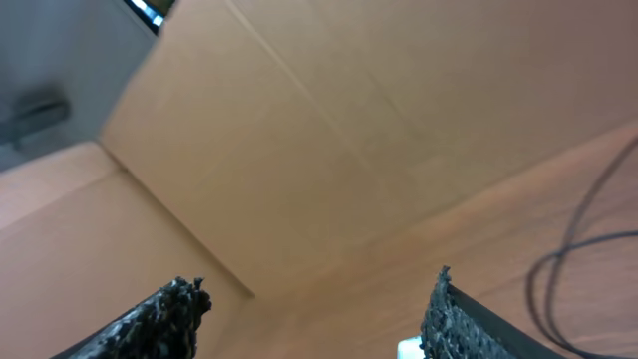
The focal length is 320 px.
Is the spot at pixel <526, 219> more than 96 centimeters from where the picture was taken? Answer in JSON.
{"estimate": false}

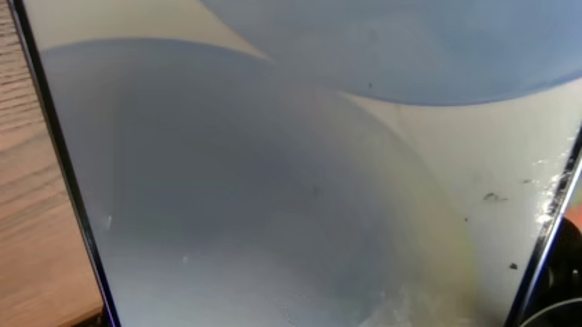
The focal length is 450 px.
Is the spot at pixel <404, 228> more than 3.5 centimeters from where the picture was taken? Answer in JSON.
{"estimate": true}

